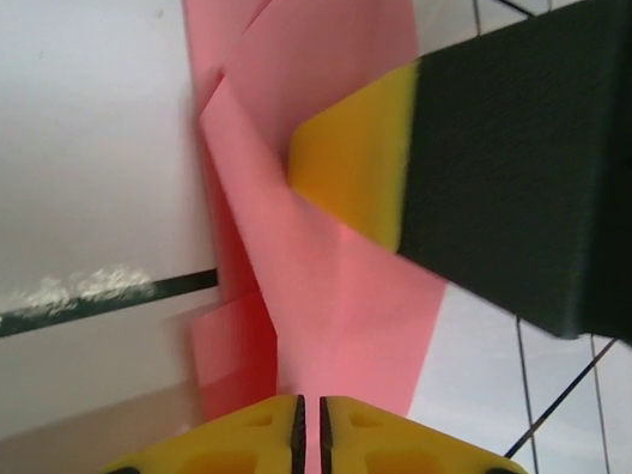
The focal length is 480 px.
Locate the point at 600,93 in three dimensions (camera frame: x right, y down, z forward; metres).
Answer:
(0.042, -0.021, 0.071)

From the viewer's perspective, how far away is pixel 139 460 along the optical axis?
0.065m

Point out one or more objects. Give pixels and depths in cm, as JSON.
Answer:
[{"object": "paper plane", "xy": [333, 278], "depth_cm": 13.0}]

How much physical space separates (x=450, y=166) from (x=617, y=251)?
0.096 ft

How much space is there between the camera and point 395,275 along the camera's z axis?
0.150 m

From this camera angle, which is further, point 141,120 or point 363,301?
point 363,301

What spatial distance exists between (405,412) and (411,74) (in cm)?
10.6

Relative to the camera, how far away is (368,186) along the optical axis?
9.3cm

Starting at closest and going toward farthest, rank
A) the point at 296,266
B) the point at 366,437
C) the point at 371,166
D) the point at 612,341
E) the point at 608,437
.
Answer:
the point at 366,437 → the point at 371,166 → the point at 296,266 → the point at 608,437 → the point at 612,341

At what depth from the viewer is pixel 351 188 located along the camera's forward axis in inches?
3.81

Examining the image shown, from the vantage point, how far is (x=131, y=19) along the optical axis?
0.313ft

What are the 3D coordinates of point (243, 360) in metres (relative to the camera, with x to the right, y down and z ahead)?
(-0.017, 0.028, 0.108)

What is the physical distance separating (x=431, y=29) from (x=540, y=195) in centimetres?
12.5

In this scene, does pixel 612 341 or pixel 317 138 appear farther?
pixel 612 341

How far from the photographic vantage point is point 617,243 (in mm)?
74

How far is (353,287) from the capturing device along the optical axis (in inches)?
5.35

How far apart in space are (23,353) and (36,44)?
0.054m

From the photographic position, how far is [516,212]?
79 millimetres
